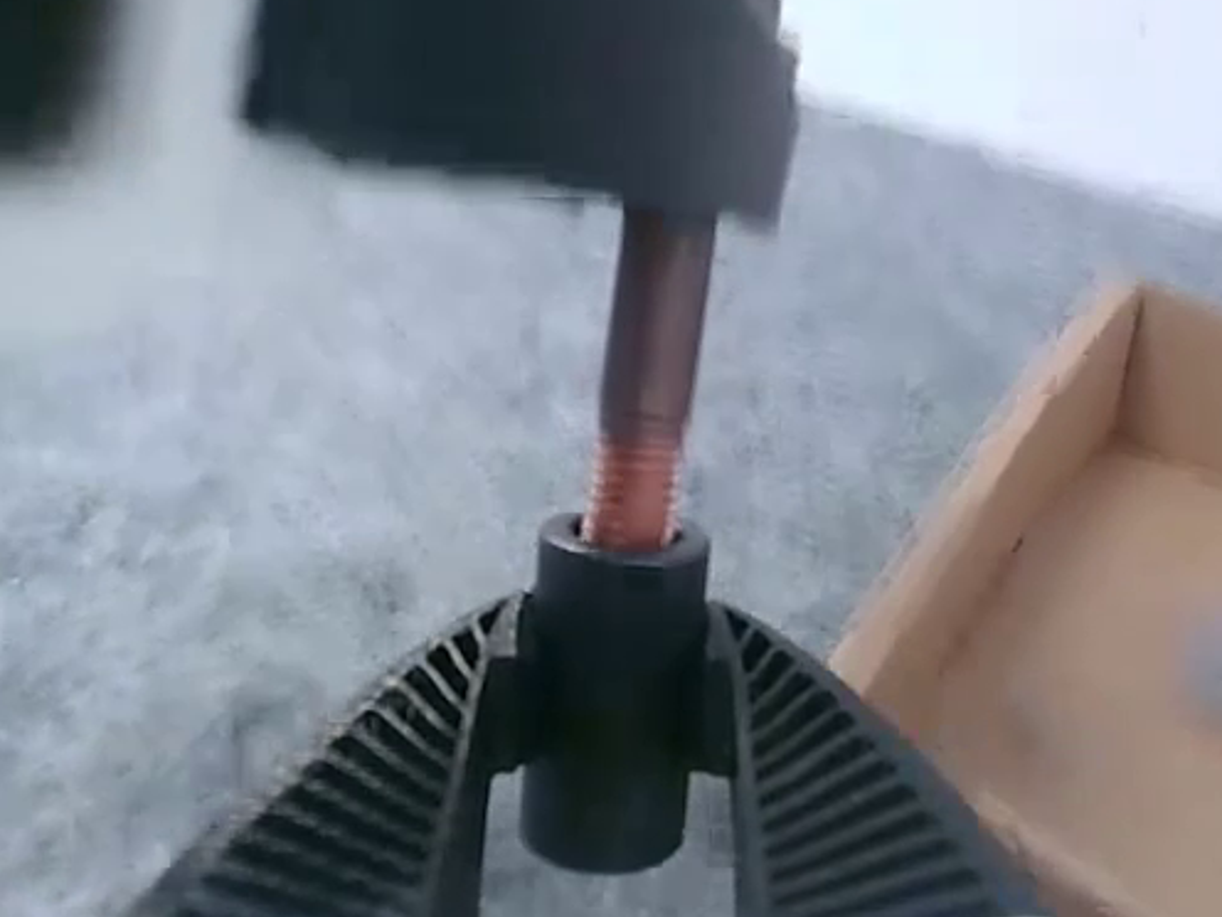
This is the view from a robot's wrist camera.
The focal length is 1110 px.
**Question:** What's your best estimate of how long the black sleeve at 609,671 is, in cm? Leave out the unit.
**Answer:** 3

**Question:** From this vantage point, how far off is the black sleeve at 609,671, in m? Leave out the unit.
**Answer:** 0.11

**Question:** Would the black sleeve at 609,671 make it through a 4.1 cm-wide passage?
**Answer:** Yes.

